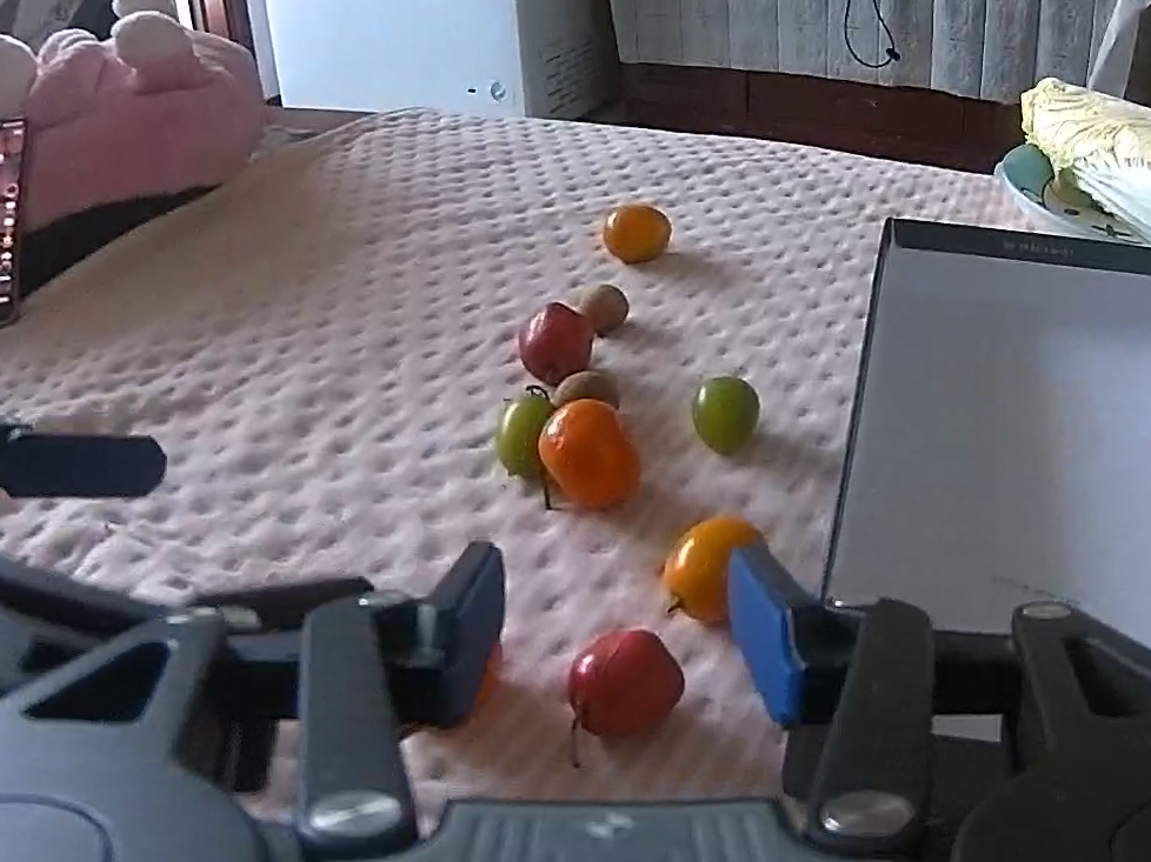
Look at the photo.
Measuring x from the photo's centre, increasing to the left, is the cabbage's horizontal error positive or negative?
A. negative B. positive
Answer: A
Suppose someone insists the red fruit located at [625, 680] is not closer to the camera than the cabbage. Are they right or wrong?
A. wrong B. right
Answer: A
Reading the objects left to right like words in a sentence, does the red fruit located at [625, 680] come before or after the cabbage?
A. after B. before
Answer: B
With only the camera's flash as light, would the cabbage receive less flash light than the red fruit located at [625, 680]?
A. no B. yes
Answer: B
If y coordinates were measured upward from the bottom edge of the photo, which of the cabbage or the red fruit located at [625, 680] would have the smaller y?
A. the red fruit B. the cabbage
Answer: A
